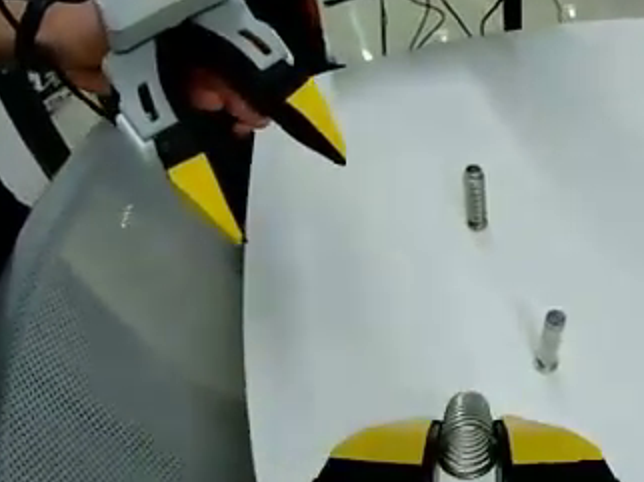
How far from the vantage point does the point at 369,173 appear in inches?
15.86

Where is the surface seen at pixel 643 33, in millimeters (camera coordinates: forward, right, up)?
(460, 472, 339)

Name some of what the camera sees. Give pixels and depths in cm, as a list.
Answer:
- spring (469, 433): 10.8 cm

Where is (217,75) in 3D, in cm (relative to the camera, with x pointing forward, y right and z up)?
(24.1, -7.0, 9.8)

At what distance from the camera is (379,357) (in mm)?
276

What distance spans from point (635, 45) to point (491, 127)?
32.0cm

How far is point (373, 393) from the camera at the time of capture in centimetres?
26.0

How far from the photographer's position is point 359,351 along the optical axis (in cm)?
28.4

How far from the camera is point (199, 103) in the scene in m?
0.243

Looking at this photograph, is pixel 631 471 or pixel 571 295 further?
pixel 571 295

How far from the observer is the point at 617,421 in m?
0.188

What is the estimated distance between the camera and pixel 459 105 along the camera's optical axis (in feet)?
1.432

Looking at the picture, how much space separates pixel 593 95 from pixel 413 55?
263 mm

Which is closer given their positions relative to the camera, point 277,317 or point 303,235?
point 277,317

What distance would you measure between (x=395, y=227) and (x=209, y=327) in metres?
0.177

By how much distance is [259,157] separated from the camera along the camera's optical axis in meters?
0.484

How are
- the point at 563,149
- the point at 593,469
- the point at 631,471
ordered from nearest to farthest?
the point at 593,469 → the point at 631,471 → the point at 563,149

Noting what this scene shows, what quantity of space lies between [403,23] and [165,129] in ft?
9.100
